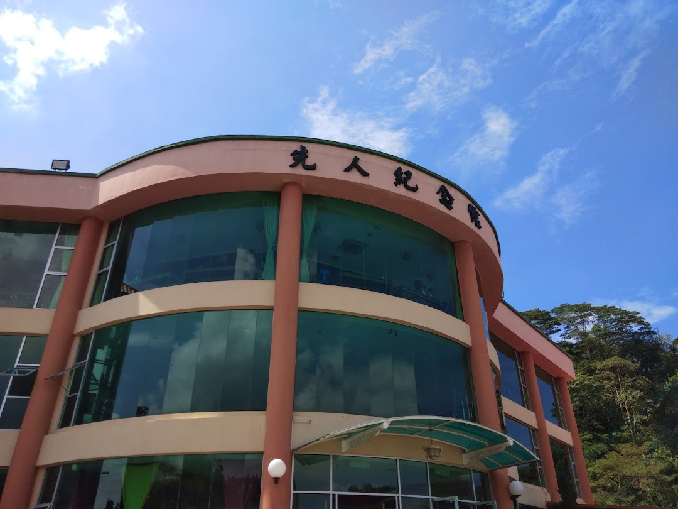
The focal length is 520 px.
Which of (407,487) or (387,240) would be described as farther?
(387,240)

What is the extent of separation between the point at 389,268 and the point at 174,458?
780 cm

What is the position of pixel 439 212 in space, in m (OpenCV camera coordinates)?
(3.25, -1.36, 16.73)

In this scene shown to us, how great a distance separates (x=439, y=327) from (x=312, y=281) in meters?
4.18

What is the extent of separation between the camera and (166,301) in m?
14.1

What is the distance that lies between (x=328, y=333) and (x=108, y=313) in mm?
6438

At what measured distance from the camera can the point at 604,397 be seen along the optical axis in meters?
46.5

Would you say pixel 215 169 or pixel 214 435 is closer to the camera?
pixel 214 435

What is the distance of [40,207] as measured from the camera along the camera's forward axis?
16.9 meters

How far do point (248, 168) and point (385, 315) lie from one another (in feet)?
19.2

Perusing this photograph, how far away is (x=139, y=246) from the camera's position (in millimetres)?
16047

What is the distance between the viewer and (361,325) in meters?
14.2

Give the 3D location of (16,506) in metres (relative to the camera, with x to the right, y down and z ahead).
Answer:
(-8.05, 6.29, 12.85)

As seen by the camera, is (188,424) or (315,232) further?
(315,232)

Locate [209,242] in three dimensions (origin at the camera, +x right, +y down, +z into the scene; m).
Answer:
(-3.80, -0.34, 15.12)

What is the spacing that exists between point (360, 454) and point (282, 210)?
22.7 feet

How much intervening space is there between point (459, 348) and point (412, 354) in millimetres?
2239

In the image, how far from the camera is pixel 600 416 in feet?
152

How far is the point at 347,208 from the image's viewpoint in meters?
16.0

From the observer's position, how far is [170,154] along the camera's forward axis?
15891 millimetres

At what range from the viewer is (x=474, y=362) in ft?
52.4
